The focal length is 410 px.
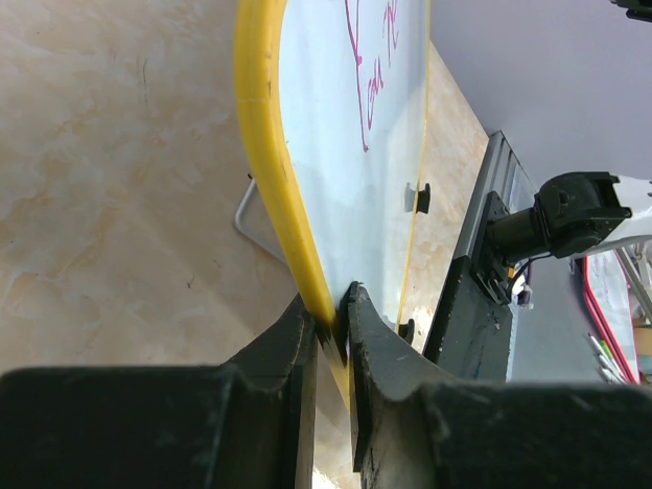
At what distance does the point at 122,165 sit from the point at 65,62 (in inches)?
2.49

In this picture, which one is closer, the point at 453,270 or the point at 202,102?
the point at 202,102

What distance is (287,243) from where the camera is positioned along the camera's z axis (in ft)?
0.292

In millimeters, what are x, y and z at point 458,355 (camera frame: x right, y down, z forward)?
(133, 112, 407)

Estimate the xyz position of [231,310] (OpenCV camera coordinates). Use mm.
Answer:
(-57, 40, 248)

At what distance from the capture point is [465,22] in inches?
26.53

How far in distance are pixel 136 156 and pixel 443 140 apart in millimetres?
442

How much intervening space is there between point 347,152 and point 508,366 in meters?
0.443

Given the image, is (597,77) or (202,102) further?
(597,77)

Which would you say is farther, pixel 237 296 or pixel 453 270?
pixel 453 270

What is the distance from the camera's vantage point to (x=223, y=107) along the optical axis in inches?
11.59

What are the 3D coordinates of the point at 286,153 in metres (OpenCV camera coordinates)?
(-0.007, -0.017, 0.077)

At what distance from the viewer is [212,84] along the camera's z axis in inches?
11.56

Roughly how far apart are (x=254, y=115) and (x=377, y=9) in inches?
4.13

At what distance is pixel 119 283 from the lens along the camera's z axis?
20.7cm

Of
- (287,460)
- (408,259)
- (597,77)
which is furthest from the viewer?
(597,77)

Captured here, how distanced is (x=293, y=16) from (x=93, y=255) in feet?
0.573

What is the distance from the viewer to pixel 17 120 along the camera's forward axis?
0.644 ft

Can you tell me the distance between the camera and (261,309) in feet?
0.864

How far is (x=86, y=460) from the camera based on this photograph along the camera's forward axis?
0.098 feet

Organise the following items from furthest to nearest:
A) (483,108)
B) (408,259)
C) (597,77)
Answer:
(483,108) > (597,77) > (408,259)

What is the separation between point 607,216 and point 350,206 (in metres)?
0.427

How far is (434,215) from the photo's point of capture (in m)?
0.476
